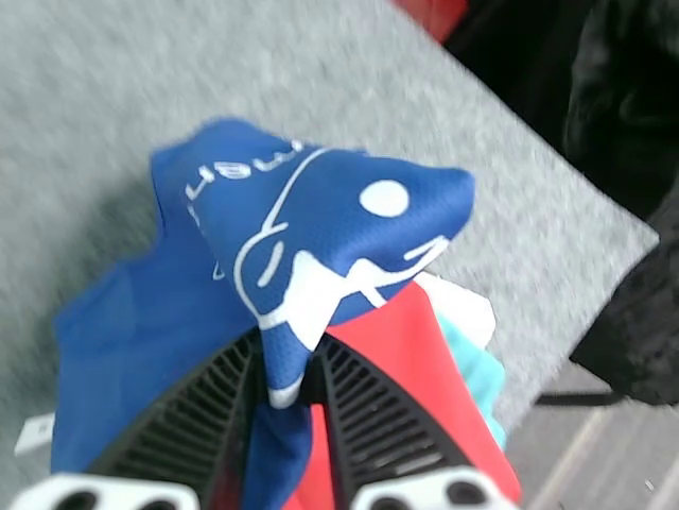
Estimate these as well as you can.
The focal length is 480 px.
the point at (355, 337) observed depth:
23 cm
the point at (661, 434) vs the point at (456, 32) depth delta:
61 cm
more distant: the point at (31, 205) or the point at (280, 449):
The point at (31, 205)
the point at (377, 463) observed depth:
8 cm
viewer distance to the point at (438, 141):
37 cm
